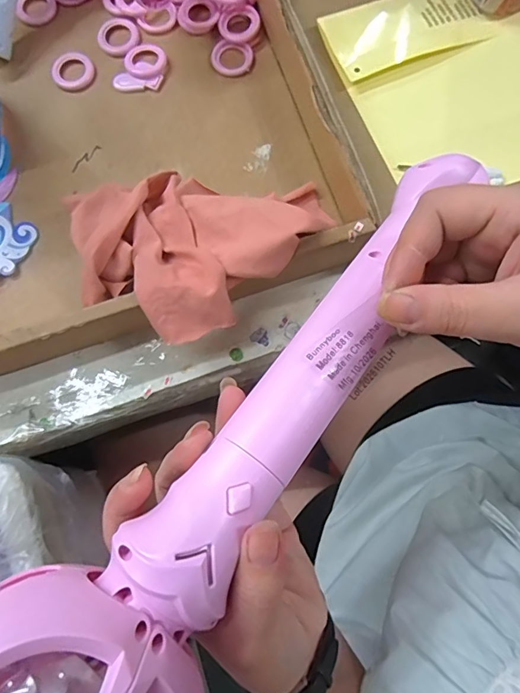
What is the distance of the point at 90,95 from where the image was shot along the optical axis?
42.4 centimetres

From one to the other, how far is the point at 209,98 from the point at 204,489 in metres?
0.367

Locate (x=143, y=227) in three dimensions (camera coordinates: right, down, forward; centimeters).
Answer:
(-8.7, -8.9, 35.2)

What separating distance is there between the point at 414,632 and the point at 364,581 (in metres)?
0.127

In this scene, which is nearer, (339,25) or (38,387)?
(38,387)

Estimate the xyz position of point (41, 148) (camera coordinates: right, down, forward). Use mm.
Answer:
(-192, -174, 413)

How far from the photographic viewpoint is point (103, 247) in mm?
340

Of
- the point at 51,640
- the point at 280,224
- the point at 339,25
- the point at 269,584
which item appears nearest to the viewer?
the point at 51,640

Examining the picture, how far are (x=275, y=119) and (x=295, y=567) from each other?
0.360m

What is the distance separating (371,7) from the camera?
424 millimetres

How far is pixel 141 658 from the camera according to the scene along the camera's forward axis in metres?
0.151

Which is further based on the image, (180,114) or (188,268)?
(180,114)

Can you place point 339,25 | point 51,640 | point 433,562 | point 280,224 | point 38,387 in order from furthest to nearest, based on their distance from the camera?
point 339,25, point 38,387, point 280,224, point 433,562, point 51,640

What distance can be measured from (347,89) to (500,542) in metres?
0.378

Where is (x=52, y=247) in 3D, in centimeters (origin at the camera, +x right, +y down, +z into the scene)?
(-17.3, -8.3, 39.2)

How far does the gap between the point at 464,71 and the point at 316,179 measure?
169 millimetres

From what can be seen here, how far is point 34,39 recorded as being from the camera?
0.439 metres

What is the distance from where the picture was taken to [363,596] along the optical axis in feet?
1.183

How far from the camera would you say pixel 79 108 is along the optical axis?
42.2 cm

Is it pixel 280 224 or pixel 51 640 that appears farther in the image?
pixel 280 224

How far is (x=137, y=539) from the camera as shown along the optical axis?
17.4 centimetres

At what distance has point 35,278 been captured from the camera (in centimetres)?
38.7

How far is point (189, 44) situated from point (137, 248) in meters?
0.221
